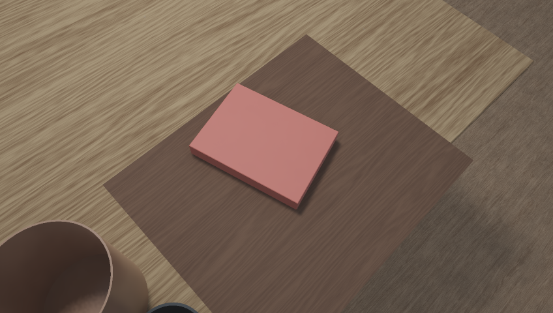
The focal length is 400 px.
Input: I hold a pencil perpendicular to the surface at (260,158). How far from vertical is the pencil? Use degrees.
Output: 0°
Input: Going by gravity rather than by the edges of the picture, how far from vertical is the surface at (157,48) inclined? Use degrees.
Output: 90°
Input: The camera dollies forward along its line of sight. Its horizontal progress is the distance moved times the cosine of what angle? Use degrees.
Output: 62°
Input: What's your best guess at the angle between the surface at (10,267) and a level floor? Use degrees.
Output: 90°
